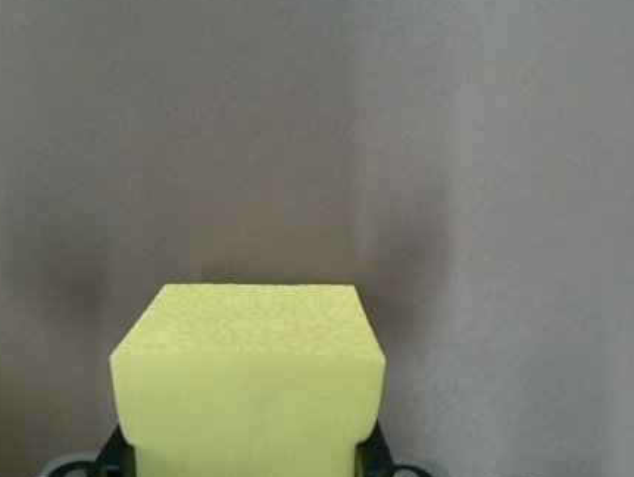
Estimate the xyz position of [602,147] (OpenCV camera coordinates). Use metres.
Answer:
(0.086, -0.027, 0.176)

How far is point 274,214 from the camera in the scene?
0.601ft

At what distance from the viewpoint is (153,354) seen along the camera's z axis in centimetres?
12.2

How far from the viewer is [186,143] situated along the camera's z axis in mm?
182

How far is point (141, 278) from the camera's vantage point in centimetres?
18.8

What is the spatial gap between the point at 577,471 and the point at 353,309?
3.80 inches

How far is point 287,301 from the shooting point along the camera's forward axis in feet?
0.537

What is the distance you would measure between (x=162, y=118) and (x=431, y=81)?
8.6 cm

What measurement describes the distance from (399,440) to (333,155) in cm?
9.6

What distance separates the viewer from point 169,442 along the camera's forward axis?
0.127m

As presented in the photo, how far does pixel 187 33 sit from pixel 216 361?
0.109m

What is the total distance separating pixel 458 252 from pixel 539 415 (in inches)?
2.33

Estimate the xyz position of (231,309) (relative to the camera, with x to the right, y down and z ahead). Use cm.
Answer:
(-2.3, 1.9, 15.4)

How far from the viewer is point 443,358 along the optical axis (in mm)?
186

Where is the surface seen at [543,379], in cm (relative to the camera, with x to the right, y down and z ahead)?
(7.2, 4.5, 18.5)

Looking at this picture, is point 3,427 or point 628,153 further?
point 3,427

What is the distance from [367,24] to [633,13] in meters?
0.078

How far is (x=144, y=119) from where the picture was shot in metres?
0.182

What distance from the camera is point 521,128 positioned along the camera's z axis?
0.579ft

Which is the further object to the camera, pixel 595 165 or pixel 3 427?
pixel 3 427
